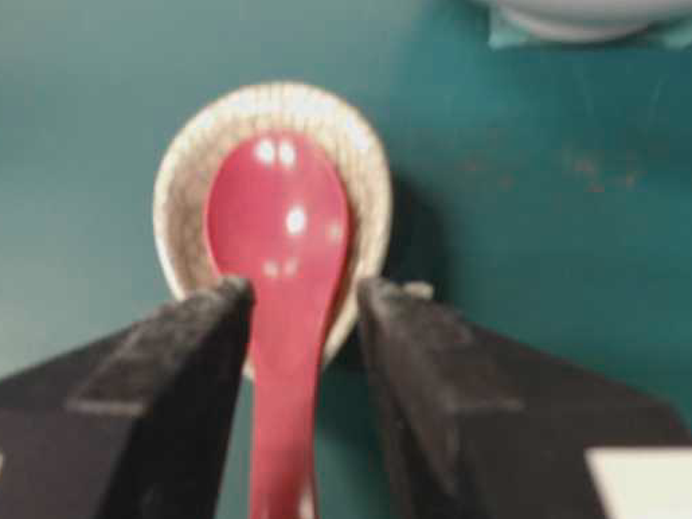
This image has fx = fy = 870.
viewer distance to pixel (473, 240) (cm) = 25.6
pixel (360, 269) depth (cm) = 22.9
shallower of pixel (272, 281) and pixel (282, 438) = pixel (282, 438)
pixel (294, 78) distance from lens (cm) = 29.2
pixel (503, 58) depth (from camera) (cm) = 28.8
camera depth of pixel (538, 167) (cm) = 26.6
real distance pixel (272, 281) to pixel (294, 78) (cm) = 8.9
range pixel (282, 438) to pixel (538, 167) (cm) = 12.5
